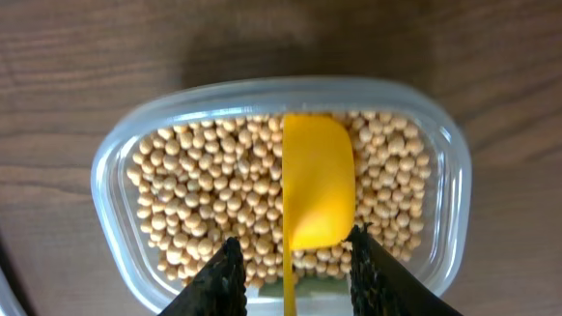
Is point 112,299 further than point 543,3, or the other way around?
point 112,299

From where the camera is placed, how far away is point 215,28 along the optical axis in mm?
176

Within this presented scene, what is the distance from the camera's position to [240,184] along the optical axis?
0.15 meters

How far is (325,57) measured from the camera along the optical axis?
0.18 meters

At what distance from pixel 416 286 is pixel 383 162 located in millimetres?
89

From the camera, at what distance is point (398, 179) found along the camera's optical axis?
5.75 inches

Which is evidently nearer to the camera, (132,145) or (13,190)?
(132,145)

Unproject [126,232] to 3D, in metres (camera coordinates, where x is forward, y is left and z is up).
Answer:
(0.149, 0.072, -0.035)

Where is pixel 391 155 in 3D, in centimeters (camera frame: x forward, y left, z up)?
(14.4, -5.1, 0.1)

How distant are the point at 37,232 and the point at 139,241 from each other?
0.15 metres

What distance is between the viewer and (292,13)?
171 millimetres

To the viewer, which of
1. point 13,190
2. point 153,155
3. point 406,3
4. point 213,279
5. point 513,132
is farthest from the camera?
point 13,190

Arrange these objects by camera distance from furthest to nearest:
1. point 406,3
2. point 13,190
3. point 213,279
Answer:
point 13,190 > point 406,3 > point 213,279

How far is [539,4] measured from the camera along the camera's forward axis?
161 millimetres

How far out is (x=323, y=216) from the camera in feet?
0.43

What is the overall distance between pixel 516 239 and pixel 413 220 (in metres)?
0.12

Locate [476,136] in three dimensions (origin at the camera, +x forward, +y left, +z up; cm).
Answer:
(19.1, -12.2, 1.3)

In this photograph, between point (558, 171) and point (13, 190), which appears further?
point (13, 190)

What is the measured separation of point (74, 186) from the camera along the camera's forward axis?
0.22 meters

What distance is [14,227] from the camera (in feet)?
0.79

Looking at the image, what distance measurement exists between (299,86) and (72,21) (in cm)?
15.0

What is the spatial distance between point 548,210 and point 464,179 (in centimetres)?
13.8

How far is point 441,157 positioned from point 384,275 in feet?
0.26
